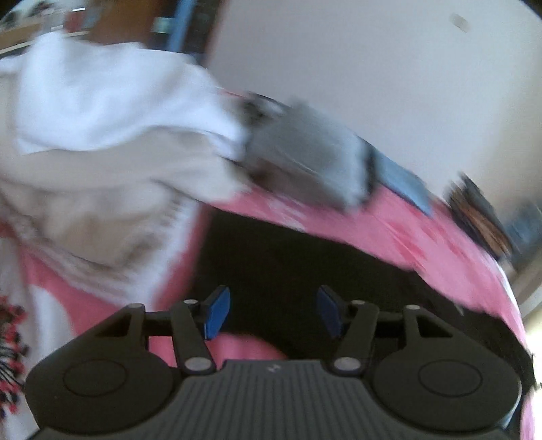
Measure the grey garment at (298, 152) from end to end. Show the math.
Real span ~ 19.3 cm
Edges: (255, 130), (368, 187)
Apparent span = sqrt((368 - 255)**2 + (187 - 130)**2) = 127 px
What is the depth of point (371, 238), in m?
0.399
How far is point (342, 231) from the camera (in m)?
0.382
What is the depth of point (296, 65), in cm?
135.2
